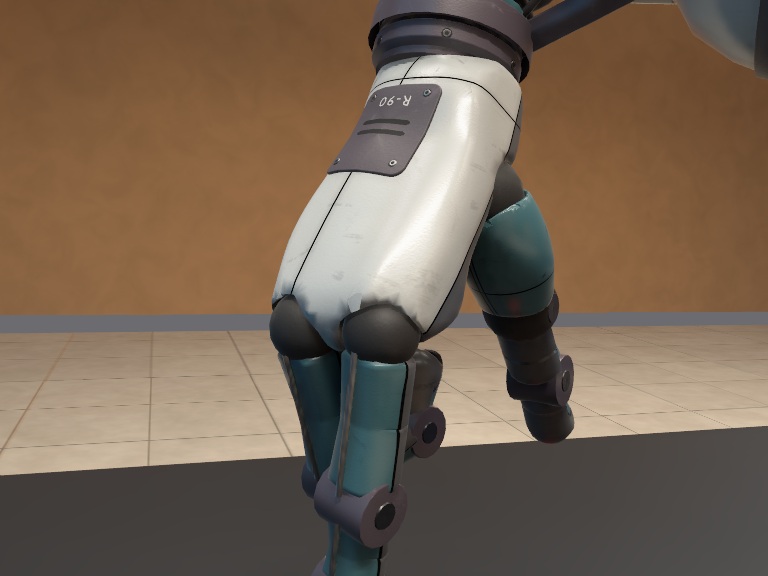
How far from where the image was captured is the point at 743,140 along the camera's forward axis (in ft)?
30.29

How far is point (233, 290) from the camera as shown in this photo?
753.1 cm

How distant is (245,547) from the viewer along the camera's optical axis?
639mm

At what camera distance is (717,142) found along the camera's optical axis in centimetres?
911.6

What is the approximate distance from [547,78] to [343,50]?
242.9 cm

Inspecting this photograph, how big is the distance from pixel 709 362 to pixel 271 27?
206.42 inches

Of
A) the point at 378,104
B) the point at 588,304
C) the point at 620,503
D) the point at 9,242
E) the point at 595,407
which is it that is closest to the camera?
the point at 378,104

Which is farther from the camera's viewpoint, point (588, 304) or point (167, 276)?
point (588, 304)

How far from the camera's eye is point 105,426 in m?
3.75

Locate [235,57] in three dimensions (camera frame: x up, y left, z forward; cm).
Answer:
(232.3, 149.6, 725.3)

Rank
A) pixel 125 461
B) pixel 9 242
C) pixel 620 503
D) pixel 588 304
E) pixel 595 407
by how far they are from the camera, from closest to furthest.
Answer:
pixel 620 503
pixel 125 461
pixel 595 407
pixel 9 242
pixel 588 304

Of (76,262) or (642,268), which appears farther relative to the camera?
(642,268)

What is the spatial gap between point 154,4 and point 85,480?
23.372 ft

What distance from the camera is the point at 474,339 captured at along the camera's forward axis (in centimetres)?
669.9

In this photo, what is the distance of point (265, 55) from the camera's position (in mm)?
7338

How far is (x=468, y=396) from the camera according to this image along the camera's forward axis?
4658 mm

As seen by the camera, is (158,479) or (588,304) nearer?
(158,479)

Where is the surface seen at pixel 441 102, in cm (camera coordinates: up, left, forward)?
(6.3, -2.0, 24.5)

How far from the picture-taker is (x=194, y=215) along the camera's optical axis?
7.32 m

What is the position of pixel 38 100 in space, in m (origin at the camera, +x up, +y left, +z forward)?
(1.764, 3.251, 6.773)

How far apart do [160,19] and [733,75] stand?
271.34 inches

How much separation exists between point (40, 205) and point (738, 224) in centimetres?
828.3

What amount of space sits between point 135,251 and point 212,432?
3.98 meters
